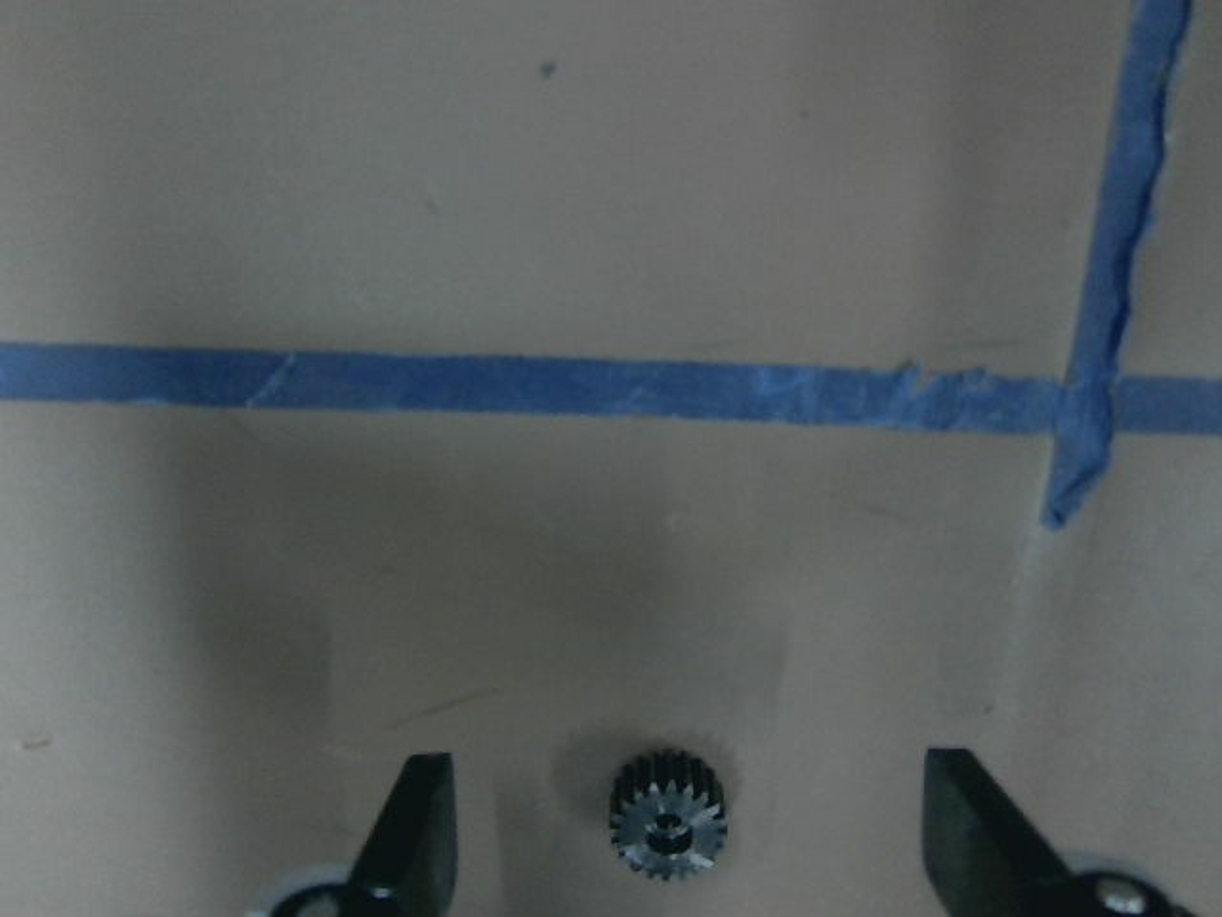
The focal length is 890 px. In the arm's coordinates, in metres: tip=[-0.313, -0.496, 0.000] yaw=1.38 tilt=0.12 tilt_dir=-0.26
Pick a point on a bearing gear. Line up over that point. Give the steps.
Bearing gear: at (669, 820)
Where the gripper would land: (682, 753)
Gap right in the image ≈ -0.003 m
Gap up in the image ≈ -0.012 m
Image right, in the arm's axes = (cos(yaw), sin(yaw)) = (cos(1.38), sin(1.38)) = (0.190, 0.982)
Image up, in the arm's axes = (-sin(yaw), cos(yaw)) = (-0.982, 0.190)
Move = gap right * image right + gap up * image up = -0.003 * (0.190, 0.982) + (-0.012) * (-0.982, 0.190) = (0.011, -0.005) m
Target = tip + move = (-0.313, -0.496) + (0.011, -0.005) = (-0.302, -0.501) m
Length of the move = sqrt(0.011^2 + (-0.005)^2) = 0.012 m
Already lined up (within 0.02 m)? 0.012 < 0.02, so yes
